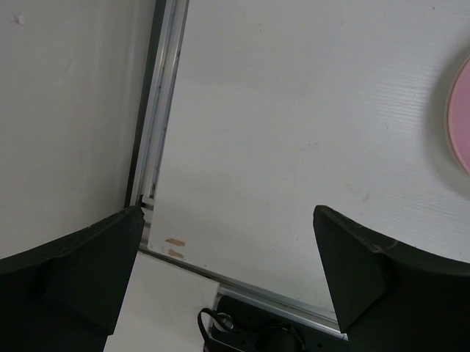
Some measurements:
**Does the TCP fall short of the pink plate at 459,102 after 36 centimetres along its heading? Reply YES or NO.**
NO.

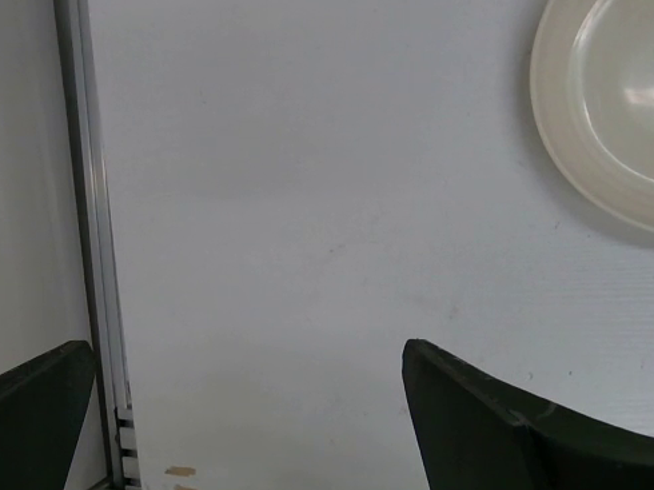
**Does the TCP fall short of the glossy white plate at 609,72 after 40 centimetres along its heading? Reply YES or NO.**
NO.

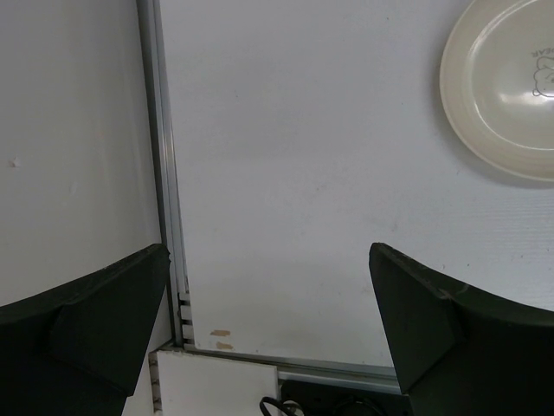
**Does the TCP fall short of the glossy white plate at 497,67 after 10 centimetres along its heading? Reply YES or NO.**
YES.

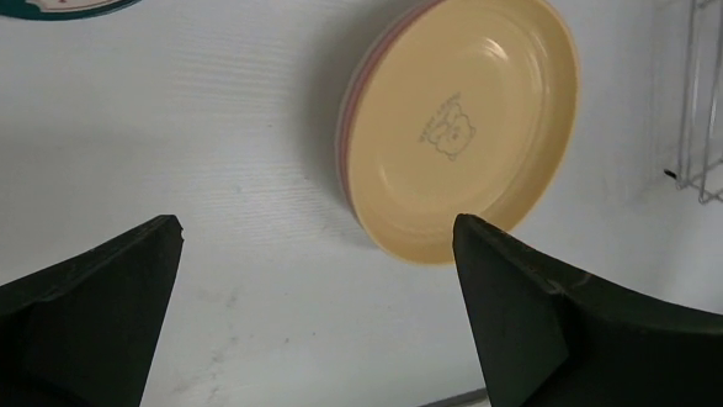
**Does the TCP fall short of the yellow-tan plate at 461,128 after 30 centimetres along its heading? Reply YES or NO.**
NO.

